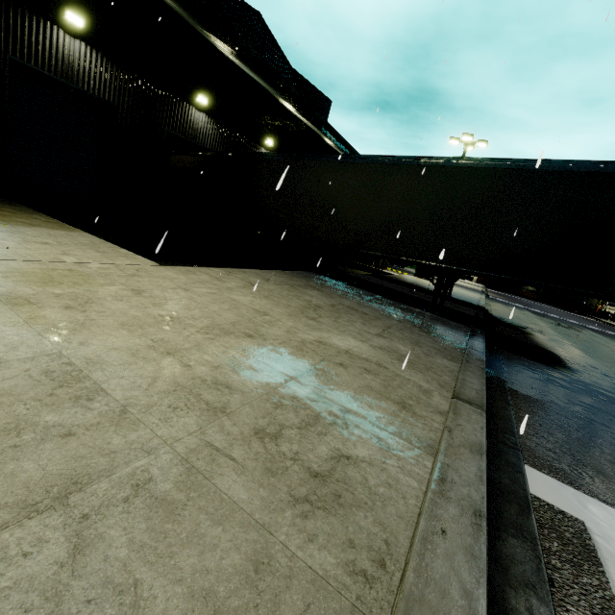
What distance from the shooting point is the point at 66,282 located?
140 inches

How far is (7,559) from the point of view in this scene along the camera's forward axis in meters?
1.03

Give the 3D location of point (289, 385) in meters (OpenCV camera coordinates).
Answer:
(-0.15, 0.67, 2.62)

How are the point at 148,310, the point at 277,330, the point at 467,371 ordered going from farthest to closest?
the point at 467,371
the point at 277,330
the point at 148,310

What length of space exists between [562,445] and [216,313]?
4339 mm

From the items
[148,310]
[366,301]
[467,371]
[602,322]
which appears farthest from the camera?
[602,322]

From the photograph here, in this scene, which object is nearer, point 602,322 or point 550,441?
point 550,441

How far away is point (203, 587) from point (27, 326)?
2.43 meters

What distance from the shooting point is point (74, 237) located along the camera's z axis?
5.75 meters

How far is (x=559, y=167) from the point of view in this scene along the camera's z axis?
22.6ft

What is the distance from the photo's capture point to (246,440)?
1858 millimetres

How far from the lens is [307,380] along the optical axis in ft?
9.23

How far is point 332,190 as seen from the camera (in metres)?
9.66

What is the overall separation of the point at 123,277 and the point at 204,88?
1360cm

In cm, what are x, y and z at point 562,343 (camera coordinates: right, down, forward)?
(969, 137, 1168)

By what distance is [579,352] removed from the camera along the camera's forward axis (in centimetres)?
1073

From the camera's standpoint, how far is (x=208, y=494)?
1.45m

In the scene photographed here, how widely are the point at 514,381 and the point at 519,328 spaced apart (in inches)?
352

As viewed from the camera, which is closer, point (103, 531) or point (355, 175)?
point (103, 531)

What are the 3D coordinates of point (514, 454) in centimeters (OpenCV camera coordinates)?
(196, 139, 291)

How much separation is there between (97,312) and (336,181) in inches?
324

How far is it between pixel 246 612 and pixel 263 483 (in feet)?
1.80

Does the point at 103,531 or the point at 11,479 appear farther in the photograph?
the point at 11,479
